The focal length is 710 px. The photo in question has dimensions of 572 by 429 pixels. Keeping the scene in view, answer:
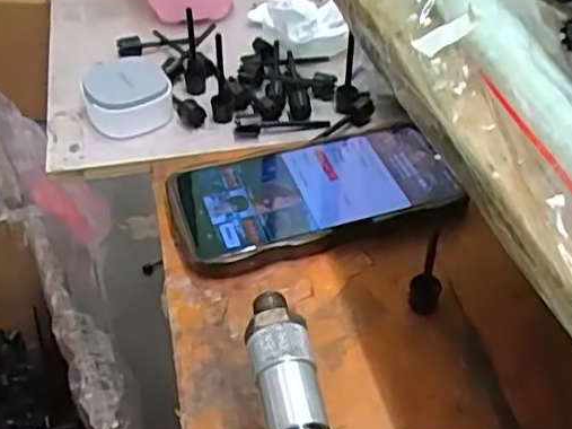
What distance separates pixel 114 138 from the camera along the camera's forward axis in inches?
18.19

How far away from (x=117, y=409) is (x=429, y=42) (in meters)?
0.444

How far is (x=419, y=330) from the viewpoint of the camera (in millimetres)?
352

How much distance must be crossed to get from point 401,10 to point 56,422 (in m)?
0.683

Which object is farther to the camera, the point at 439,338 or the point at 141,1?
the point at 141,1

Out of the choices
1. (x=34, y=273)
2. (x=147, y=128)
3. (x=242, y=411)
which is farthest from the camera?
(x=34, y=273)

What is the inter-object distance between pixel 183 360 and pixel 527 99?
0.198m

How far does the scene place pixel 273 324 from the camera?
26.8 cm

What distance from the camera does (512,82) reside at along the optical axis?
0.825ft

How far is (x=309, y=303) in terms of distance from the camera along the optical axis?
366 millimetres

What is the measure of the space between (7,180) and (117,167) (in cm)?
44.1

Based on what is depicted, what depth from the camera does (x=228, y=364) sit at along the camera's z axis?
343mm

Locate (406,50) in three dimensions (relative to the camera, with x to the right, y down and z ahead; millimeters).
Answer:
(50, -68, 293)

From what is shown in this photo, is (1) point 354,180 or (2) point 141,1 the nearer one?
(1) point 354,180

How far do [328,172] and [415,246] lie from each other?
70 millimetres

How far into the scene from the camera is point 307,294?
0.374 metres

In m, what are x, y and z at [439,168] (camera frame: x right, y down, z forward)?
(0.093, -0.028, 0.427)

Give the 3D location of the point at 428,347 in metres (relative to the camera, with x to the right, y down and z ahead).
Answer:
(0.069, 0.064, 0.345)

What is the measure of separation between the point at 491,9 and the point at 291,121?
204 millimetres

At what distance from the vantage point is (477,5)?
0.287 m

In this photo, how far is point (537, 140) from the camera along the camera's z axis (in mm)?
233

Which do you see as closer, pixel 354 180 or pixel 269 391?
pixel 269 391

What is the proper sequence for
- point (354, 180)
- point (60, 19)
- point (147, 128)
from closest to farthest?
1. point (354, 180)
2. point (147, 128)
3. point (60, 19)
